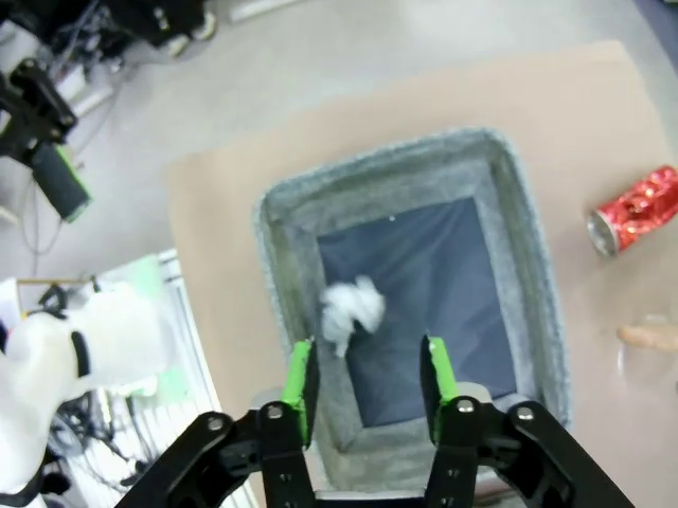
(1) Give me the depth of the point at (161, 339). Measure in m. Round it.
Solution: About 0.55 m.
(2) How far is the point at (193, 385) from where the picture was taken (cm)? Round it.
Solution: About 56 cm.
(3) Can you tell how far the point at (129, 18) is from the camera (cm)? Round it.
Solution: About 107 cm.
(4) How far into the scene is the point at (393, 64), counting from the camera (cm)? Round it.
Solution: About 126 cm.
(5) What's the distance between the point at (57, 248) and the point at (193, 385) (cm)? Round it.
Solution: About 149 cm.
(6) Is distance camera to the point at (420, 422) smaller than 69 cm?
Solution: Yes.
